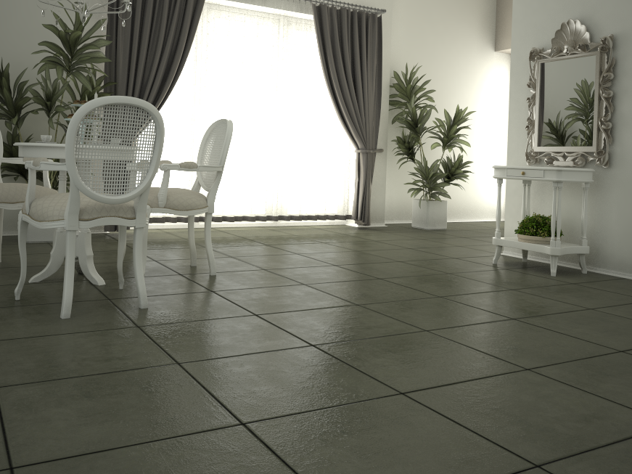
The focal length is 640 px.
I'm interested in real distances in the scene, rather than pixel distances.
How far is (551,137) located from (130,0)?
4103mm

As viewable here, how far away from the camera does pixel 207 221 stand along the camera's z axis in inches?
169

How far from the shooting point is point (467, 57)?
8.90m

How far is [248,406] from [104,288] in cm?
200

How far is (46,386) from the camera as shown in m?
2.22

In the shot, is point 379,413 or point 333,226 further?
point 333,226

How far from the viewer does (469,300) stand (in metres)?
3.82

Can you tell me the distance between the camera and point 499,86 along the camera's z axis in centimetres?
926

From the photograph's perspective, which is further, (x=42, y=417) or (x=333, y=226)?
(x=333, y=226)

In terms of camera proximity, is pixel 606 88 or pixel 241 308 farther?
pixel 606 88

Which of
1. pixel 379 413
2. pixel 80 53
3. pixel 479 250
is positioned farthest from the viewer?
pixel 479 250

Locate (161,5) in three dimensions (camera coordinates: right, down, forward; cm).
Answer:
(-155, -230, 621)

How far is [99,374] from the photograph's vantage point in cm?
235

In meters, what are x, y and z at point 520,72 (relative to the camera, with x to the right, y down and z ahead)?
(1.83, -1.46, 5.57)

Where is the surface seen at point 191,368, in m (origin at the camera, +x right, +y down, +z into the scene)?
(-0.46, 0.48, 2.45)

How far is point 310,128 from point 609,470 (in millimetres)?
5989

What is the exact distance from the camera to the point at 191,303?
11.5ft

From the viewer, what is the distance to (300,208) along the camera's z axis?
7.37 meters

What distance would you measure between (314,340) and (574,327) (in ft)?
4.45

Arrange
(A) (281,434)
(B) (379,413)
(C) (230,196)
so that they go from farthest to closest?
(C) (230,196)
(B) (379,413)
(A) (281,434)

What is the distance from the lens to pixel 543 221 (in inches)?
196

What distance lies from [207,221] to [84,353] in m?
1.81

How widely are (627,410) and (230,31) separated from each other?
18.7ft
